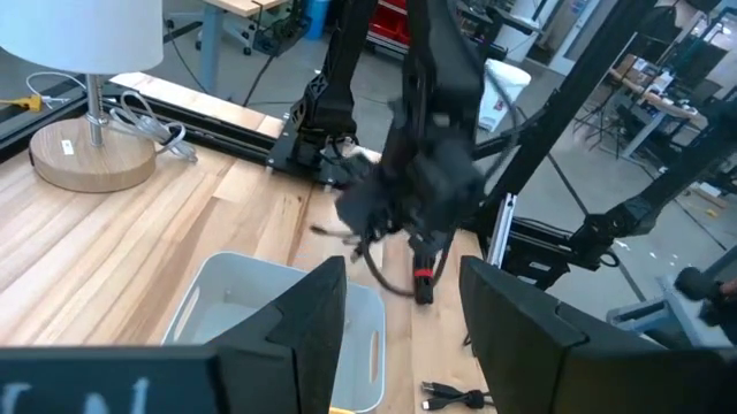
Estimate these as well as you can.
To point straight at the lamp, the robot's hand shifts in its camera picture up.
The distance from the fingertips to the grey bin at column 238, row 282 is 35.1 cm.
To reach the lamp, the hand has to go left.
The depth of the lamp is 38.1 cm.
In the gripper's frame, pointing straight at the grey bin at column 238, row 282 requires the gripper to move down.
